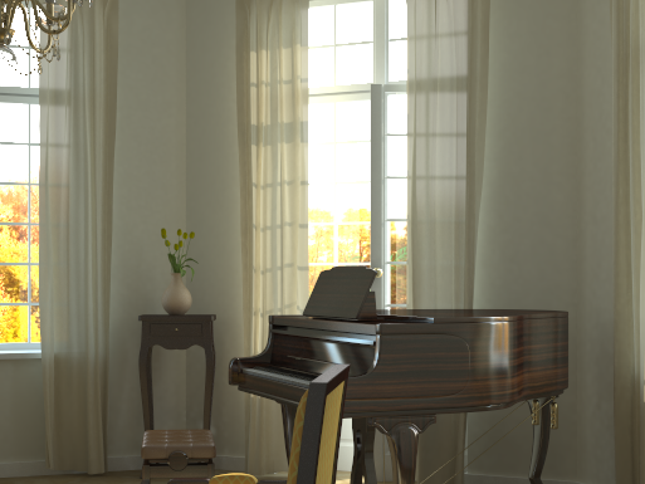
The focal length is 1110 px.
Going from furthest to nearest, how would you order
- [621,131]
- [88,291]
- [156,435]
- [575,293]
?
[88,291] → [575,293] → [621,131] → [156,435]

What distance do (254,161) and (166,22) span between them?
4.25ft

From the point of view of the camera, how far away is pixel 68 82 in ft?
25.2

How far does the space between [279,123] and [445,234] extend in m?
1.40

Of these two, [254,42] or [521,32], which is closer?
[521,32]

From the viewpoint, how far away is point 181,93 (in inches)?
321

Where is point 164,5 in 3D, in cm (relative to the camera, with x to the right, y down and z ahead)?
(-115, -172, 813)

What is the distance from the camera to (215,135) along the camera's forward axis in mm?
8067

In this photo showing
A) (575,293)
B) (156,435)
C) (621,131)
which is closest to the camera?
(156,435)

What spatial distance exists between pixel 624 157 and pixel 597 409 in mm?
1564

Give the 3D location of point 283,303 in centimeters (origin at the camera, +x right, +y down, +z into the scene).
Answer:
(-27, 42, 766)

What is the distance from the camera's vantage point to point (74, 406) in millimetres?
7621

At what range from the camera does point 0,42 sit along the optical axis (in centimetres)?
400

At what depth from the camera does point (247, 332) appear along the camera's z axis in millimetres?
7745

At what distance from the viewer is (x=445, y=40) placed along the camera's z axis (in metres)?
7.28

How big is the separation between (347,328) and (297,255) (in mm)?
2203

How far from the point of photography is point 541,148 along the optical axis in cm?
718

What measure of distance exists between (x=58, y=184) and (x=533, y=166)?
3.19 metres

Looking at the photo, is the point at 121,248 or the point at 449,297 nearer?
the point at 449,297

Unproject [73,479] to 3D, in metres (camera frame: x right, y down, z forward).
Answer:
(-1.70, 1.62, 7.50)

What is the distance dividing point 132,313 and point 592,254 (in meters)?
3.22

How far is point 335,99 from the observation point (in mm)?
8045

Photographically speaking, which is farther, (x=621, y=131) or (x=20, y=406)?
(x=20, y=406)
